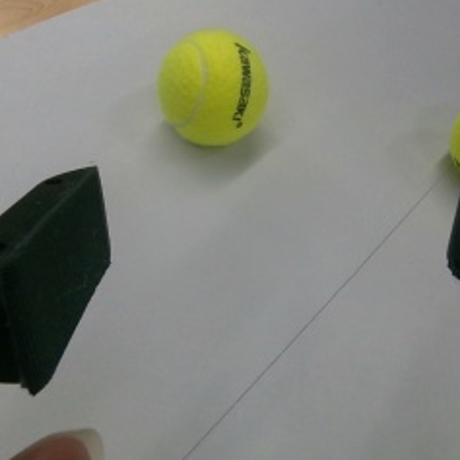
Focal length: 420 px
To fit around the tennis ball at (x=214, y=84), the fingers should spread 6.1cm.
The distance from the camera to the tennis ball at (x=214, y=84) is 22.4cm.
